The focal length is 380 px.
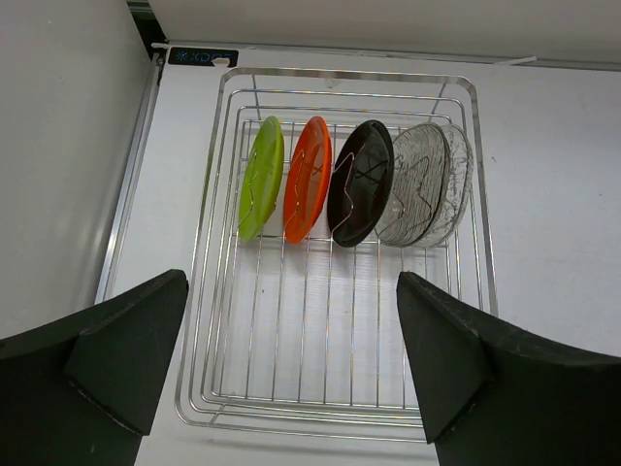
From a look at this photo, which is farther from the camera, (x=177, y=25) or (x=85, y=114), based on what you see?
(x=177, y=25)

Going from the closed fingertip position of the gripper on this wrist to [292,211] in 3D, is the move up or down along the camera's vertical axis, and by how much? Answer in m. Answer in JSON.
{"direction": "up", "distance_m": 0.049}

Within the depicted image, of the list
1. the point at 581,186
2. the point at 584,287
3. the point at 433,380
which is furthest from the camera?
the point at 581,186

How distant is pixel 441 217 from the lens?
0.387 metres

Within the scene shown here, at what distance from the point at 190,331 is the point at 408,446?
0.292m

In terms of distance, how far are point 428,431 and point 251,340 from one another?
38.0 cm

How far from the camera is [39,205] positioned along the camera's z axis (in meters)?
0.403

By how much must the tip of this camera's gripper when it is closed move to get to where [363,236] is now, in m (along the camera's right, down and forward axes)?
(0.071, -0.017, 0.266)

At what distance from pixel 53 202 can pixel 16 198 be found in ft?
0.183

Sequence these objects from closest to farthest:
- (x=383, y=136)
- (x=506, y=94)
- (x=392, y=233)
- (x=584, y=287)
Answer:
(x=383, y=136), (x=392, y=233), (x=584, y=287), (x=506, y=94)

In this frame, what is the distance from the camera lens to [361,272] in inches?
19.52

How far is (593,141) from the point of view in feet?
1.806

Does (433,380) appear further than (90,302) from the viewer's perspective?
No

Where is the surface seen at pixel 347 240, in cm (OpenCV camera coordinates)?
(5.2, 0.4, 44.2)

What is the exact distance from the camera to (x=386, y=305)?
0.483 metres

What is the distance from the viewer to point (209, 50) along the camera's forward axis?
60.7 cm

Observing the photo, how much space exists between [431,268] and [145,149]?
439 millimetres

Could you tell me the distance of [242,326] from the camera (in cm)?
47.6

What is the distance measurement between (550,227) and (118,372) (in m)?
0.567

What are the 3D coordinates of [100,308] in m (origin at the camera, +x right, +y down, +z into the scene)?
(-0.055, 0.019, 0.102)

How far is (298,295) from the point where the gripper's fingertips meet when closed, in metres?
0.343

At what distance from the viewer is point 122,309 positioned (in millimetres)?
101

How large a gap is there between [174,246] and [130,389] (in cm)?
42.5

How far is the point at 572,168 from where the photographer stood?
0.538m

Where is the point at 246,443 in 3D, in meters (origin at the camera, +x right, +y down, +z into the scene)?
(-0.065, 0.239, 0.437)

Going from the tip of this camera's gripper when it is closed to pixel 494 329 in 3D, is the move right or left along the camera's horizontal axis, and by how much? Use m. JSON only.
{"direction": "right", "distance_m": 0.049}

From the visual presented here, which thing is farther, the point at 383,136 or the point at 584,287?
the point at 584,287
